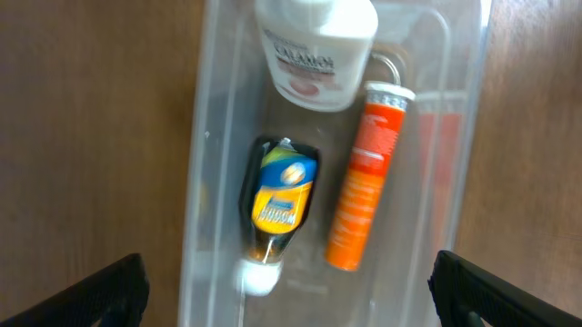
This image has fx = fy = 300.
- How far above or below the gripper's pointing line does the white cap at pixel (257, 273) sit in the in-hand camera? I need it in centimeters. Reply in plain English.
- 11.1 cm down relative to the gripper axis.
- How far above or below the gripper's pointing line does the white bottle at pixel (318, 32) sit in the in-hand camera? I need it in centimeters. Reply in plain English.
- 6.7 cm up relative to the gripper axis.
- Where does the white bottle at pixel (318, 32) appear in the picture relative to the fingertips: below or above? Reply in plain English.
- In the picture, the white bottle at pixel (318, 32) is above the fingertips.
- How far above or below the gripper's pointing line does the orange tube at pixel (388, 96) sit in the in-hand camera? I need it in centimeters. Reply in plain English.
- 2.5 cm up relative to the gripper axis.
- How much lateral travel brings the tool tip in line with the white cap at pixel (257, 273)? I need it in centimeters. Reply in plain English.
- 2.7 cm to the left, more or less.
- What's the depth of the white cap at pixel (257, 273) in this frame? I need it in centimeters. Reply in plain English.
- I'd estimate 23.7 cm.
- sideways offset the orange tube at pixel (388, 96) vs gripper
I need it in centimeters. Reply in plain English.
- Around 6.6 cm to the right.
